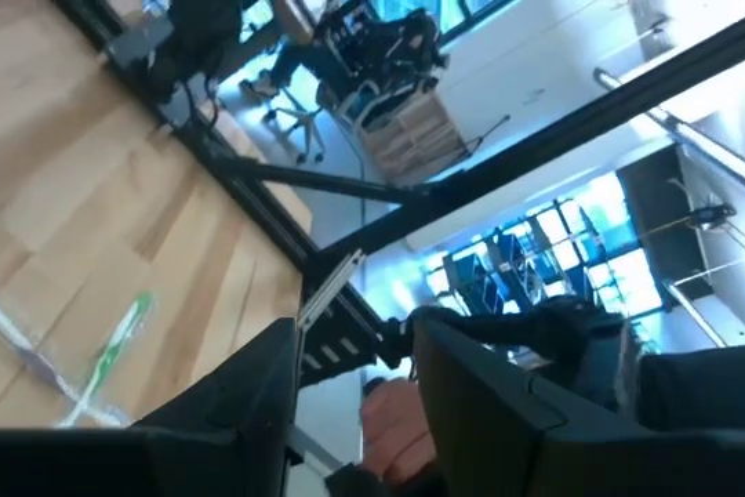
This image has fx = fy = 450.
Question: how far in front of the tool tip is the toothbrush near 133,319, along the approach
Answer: The toothbrush near 133,319 is 26.9 cm ahead.

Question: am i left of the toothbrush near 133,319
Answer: No.

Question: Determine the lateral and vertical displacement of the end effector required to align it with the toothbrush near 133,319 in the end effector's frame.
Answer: The gripper should go 18.5 cm left and 14.3 cm down.

